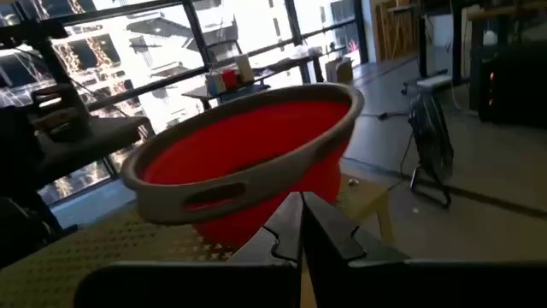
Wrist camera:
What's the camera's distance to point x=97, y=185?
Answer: About 2.99 meters.
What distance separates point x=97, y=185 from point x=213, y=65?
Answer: About 1.93 meters.
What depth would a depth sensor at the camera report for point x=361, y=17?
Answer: About 4.84 meters.
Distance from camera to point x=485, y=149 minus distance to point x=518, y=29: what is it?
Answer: About -0.50 meters.
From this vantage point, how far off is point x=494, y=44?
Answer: About 2.29 meters.
